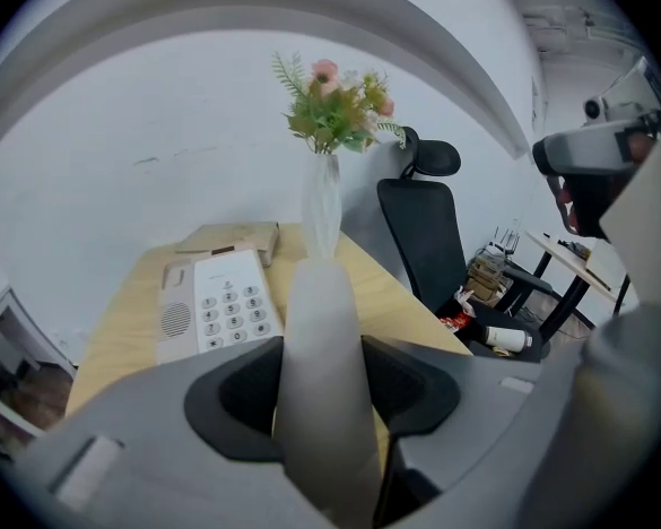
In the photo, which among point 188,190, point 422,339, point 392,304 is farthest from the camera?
point 188,190

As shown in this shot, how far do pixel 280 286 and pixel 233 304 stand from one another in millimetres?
109

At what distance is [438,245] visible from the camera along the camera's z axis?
61.0 centimetres

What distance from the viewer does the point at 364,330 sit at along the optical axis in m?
0.239

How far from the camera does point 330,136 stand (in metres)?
0.207

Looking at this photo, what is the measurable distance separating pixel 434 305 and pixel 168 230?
964 mm

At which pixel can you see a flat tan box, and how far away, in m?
[233, 236], 0.355 m

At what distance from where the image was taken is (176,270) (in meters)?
0.218

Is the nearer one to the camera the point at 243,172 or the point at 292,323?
the point at 292,323

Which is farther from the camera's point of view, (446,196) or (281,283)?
(446,196)

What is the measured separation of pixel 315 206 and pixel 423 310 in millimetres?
256

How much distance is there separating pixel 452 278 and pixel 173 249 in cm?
103.4

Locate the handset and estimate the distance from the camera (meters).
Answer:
(316, 340), 0.094 meters

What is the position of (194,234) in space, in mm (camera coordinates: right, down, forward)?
(-347, -74, 361)

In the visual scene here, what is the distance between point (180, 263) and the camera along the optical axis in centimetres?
22.7

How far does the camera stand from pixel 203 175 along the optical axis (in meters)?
0.359

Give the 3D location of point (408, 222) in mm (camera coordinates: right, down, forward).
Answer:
(254, -136, 519)

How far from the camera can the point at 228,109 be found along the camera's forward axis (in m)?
0.296

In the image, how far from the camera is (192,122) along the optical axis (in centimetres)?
27.3
